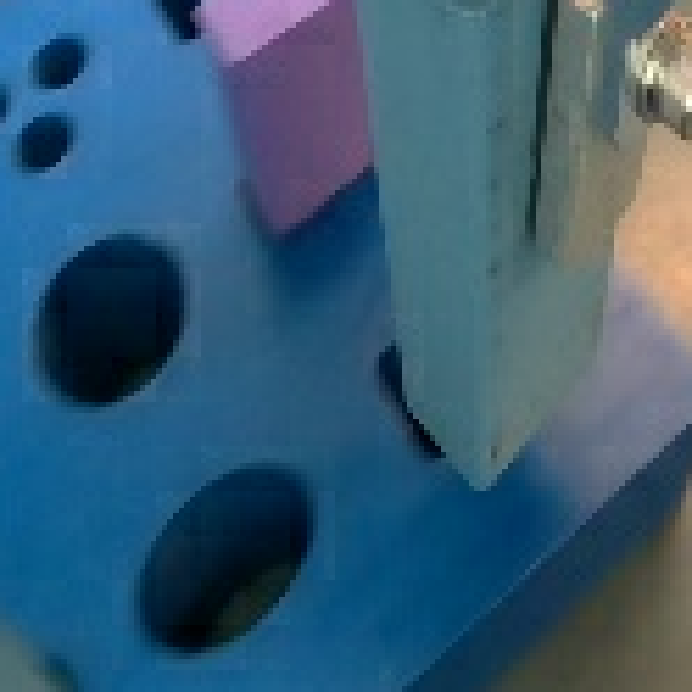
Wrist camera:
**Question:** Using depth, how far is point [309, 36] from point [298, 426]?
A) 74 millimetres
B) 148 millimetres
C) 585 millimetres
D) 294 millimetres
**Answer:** A) 74 millimetres

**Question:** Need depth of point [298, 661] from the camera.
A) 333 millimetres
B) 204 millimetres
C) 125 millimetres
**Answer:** B) 204 millimetres

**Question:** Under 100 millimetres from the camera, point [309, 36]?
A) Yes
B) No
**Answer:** B) No

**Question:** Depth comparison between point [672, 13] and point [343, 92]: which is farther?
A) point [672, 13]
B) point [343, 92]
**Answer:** B) point [343, 92]

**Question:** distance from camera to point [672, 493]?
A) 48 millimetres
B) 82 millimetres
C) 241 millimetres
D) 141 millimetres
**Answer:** C) 241 millimetres

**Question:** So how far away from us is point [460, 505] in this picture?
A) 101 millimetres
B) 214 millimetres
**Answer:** B) 214 millimetres

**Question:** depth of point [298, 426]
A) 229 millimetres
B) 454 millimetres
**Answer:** A) 229 millimetres

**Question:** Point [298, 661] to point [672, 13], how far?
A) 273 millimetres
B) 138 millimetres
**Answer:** B) 138 millimetres

